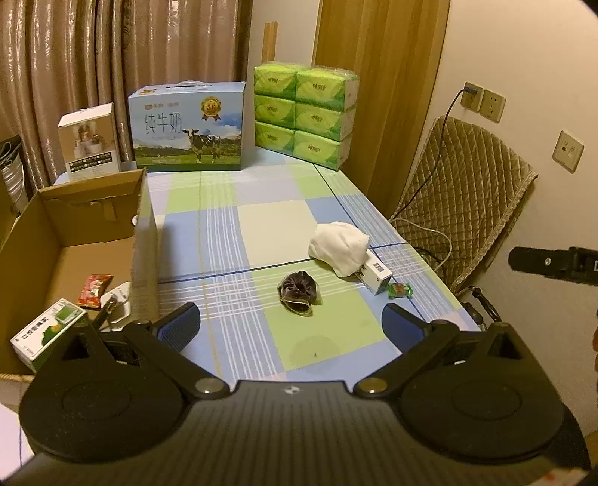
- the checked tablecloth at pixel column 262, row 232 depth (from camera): 497 mm
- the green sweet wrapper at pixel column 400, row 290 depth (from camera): 402 mm
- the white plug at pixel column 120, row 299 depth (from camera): 302 mm
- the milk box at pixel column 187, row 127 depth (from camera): 571 mm
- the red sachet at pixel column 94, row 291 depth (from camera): 326 mm
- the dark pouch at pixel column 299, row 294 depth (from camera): 357 mm
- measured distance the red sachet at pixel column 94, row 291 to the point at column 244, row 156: 524 mm
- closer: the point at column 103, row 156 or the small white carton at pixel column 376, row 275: the small white carton at pixel column 376, row 275
